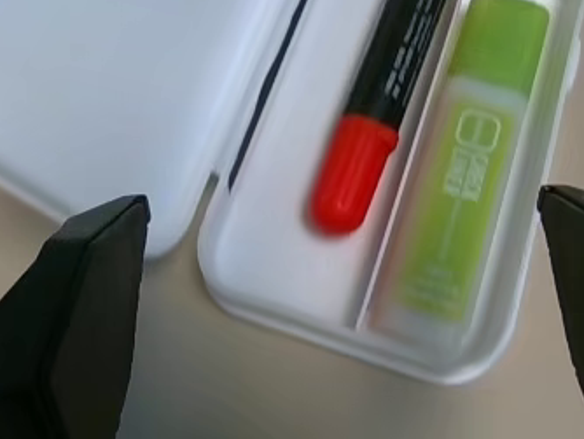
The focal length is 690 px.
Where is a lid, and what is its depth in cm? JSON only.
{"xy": [77, 39], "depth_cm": 15.6}
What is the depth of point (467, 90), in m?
0.202
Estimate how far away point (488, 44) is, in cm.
20.8
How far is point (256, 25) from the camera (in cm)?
20.8
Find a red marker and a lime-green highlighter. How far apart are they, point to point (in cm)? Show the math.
Red marker: at (366, 139), depth ~ 19.4 cm
Lime-green highlighter: at (455, 195), depth ~ 19.0 cm
Difference in the image plane ~ 2.9 cm
Depth difference = 19.4 - 19.0 = 0.4 cm
Distance = sqrt(difference in the image plane**2 + depth difference**2) = sqrt(2.9**2 + 0.4**2) = 2.9 cm
